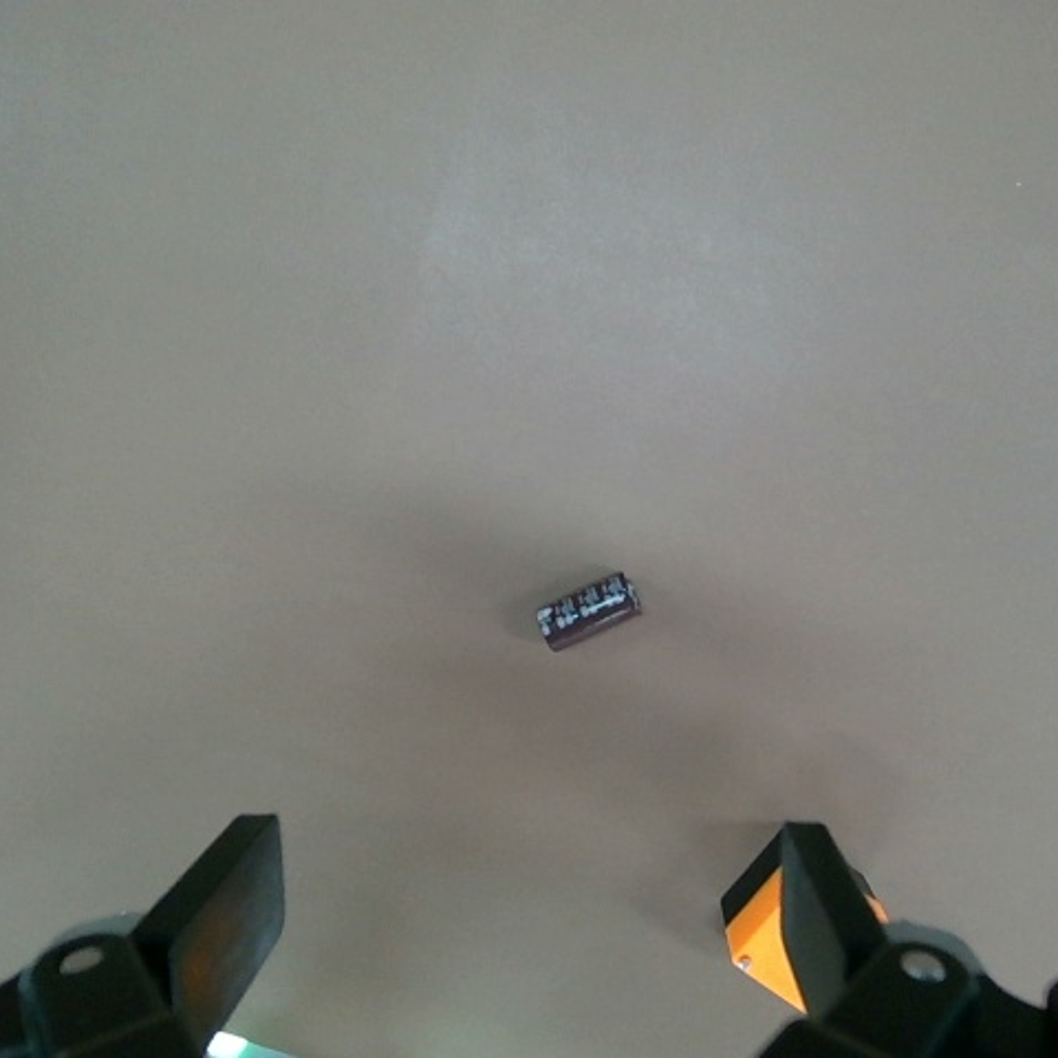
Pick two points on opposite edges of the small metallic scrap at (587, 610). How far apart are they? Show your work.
Real size: about 6.3 cm
Edges: (541, 632), (633, 590)
Apparent size = sqrt((633 - 541)^2 + (632 - 590)^2) = 101 px
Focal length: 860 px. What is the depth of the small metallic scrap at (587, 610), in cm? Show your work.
Depth = focal length * real size / apparent size = 860 * 6.3 / 101 = 53.6 cm
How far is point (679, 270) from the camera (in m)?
0.520
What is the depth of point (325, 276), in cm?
52.4
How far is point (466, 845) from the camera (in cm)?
58.5
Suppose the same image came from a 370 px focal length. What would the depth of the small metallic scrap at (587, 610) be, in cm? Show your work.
Depth = focal length * real size / apparent size = 370 * 6.3 / 101 = 23.1 cm
